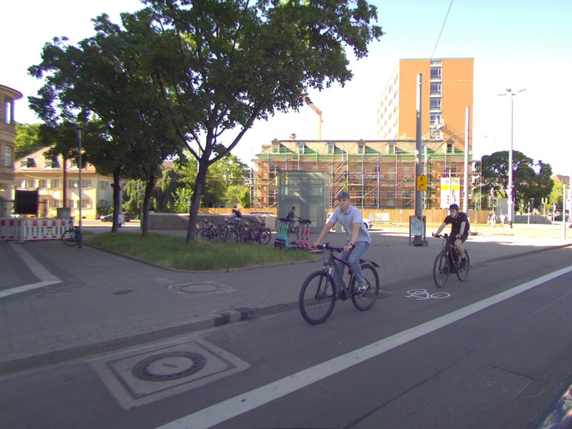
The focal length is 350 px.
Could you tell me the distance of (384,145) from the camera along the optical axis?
61.6m

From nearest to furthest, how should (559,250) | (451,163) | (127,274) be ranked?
(127,274), (559,250), (451,163)

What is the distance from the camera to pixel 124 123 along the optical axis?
14654mm

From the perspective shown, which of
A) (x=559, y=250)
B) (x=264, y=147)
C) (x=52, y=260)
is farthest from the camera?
(x=264, y=147)

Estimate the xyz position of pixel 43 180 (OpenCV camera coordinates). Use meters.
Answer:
(-40.34, -5.48, 60.41)

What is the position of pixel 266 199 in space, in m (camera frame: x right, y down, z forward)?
(-3.38, -2.51, 61.49)

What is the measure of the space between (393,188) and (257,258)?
54132 millimetres

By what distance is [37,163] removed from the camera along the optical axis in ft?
204

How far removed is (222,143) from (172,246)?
14.8ft

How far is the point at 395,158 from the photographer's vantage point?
196ft

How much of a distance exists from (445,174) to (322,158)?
23695 millimetres

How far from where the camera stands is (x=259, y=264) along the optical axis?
9346 millimetres

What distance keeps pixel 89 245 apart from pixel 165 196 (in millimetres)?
44789

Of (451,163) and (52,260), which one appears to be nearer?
(52,260)

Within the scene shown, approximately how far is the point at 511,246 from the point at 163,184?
52.4 metres

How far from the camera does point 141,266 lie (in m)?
9.25

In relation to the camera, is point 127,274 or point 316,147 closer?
point 127,274

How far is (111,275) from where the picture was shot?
7596 mm

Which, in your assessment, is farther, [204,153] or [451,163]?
[451,163]

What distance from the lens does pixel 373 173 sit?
6022 cm

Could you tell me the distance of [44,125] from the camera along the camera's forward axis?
68.1ft

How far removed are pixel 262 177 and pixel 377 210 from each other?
67.2 ft

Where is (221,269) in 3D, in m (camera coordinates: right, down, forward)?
(-1.52, 1.24, 8.45)
